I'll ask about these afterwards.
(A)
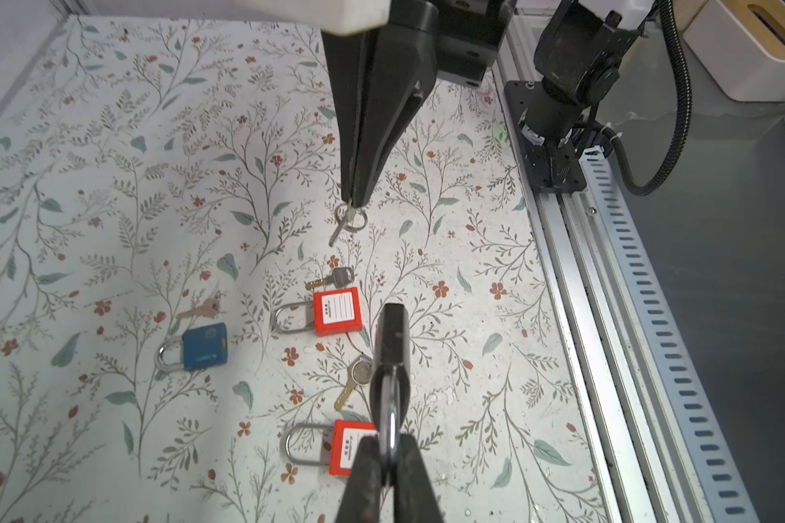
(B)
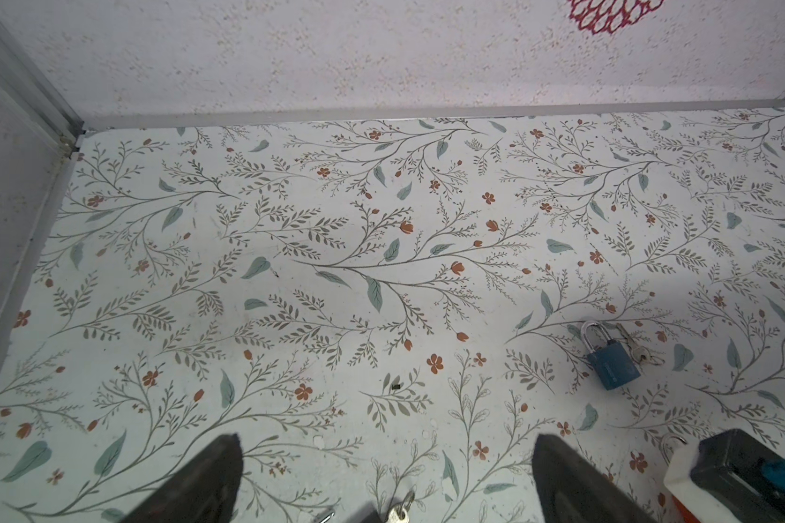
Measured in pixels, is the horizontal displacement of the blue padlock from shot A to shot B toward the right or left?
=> right
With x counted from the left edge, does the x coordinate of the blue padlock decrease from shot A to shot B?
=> no
